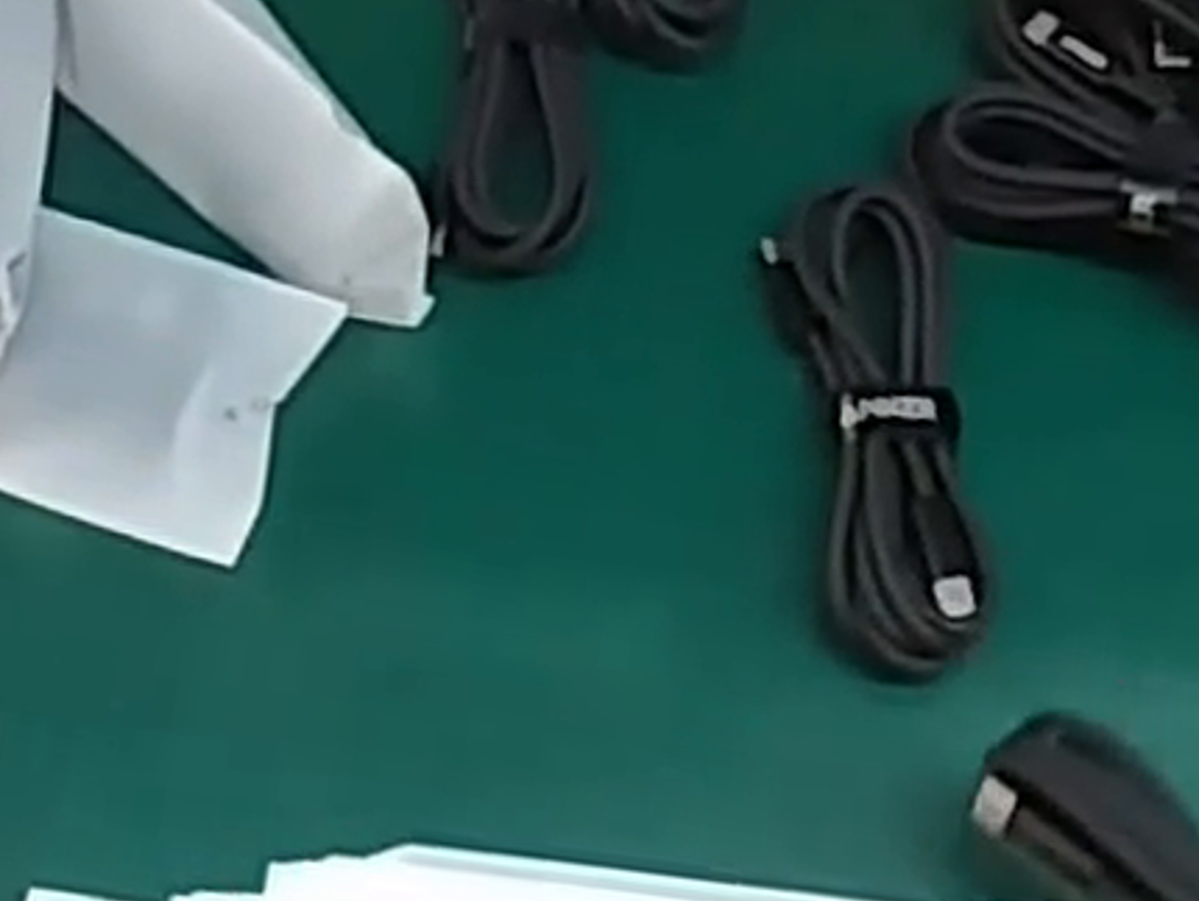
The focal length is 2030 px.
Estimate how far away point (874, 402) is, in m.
0.425
